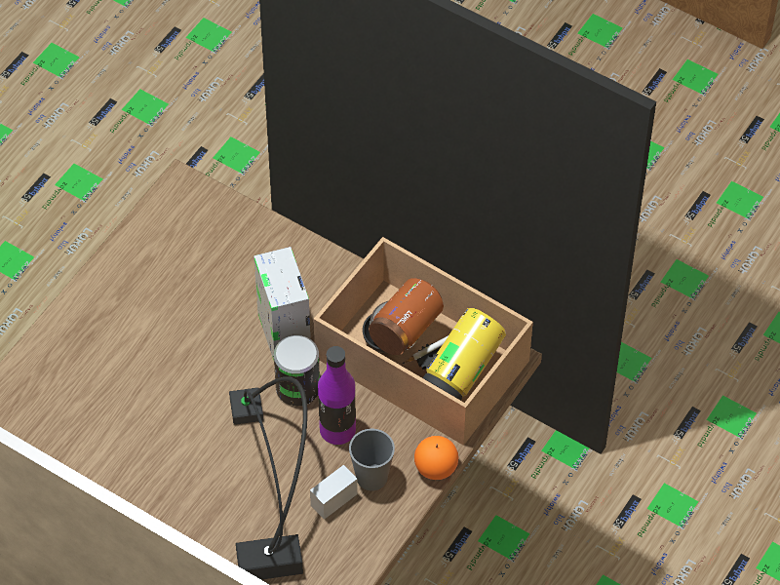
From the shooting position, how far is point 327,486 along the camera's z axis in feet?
13.43

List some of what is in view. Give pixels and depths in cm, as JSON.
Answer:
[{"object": "box", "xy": [281, 296], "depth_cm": 414.7}, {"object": "bottle", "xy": [336, 400], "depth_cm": 407.9}]

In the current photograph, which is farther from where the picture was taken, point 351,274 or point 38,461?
point 351,274

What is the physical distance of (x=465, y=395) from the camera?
13.619 ft

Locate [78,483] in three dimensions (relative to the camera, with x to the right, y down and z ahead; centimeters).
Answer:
(-46.6, 28.5, 381.1)

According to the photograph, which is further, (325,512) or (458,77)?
(458,77)

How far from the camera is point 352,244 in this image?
5.00 meters

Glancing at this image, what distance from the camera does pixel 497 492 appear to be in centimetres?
499.7

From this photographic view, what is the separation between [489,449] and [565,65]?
1.11 metres

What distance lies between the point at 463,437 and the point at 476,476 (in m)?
0.85

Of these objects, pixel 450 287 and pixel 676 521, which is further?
pixel 676 521

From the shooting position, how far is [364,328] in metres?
4.28

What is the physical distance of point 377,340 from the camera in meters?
4.18

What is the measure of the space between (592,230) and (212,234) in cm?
66.7

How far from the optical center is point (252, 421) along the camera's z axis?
4.21m

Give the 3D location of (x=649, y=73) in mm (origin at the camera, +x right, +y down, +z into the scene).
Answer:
(569, -480, 5584)

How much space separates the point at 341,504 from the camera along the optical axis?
13.536ft

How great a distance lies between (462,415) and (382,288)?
34.5 cm
